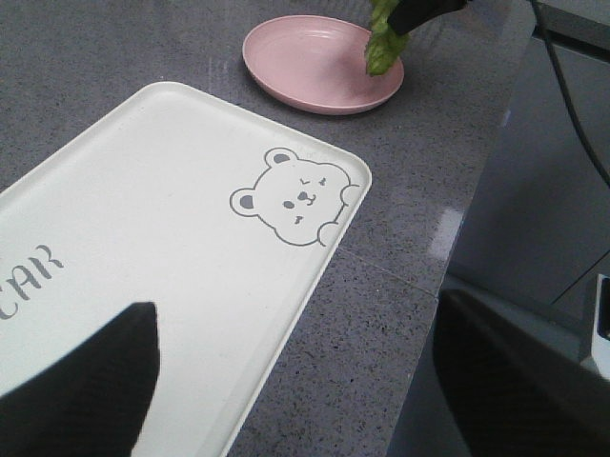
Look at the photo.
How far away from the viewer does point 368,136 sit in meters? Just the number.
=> 0.525
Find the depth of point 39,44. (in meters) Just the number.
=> 0.568
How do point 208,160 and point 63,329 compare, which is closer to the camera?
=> point 63,329
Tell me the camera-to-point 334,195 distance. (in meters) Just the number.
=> 0.454
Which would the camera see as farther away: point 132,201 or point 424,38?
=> point 424,38
